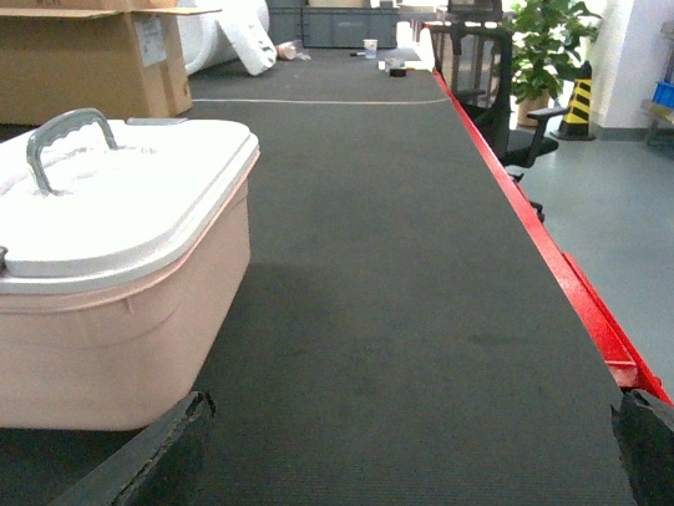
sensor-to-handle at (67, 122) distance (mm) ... 384
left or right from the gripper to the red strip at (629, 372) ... right
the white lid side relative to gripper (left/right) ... left
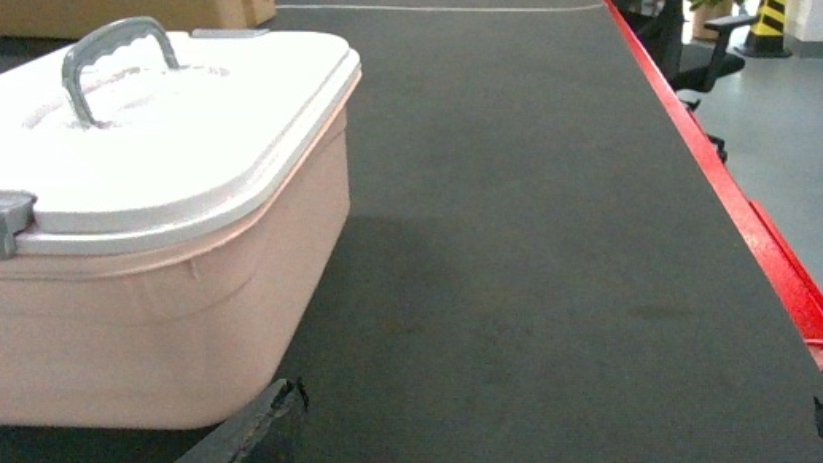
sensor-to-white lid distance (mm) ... 329
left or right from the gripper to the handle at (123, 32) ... left
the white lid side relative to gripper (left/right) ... left
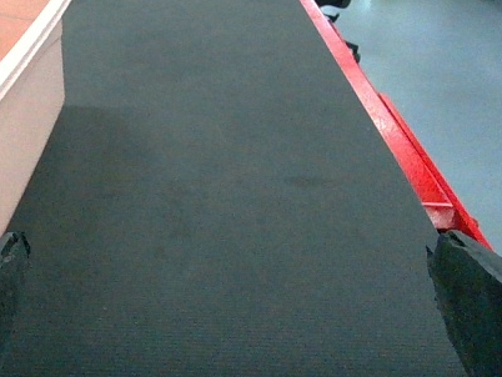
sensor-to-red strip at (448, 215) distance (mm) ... 456
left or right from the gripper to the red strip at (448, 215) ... right
